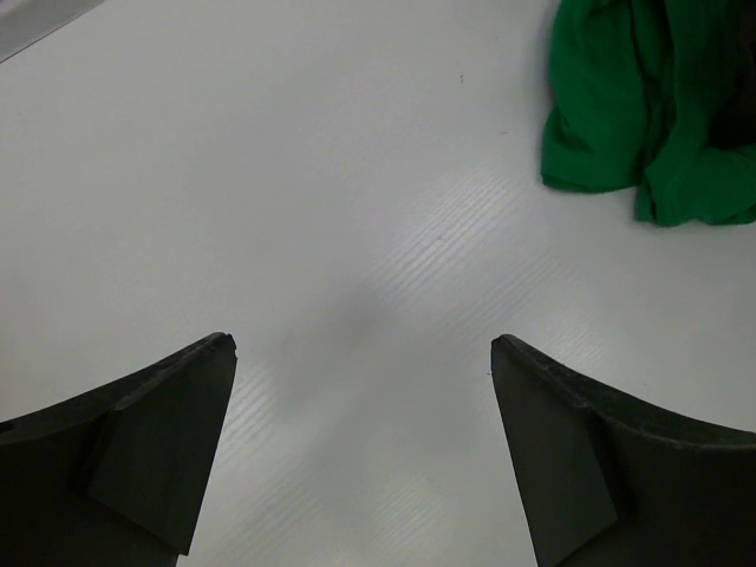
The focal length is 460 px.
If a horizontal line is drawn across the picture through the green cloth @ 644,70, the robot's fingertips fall below it.
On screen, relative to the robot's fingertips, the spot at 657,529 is lower.
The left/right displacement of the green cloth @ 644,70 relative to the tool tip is 20 cm to the right.
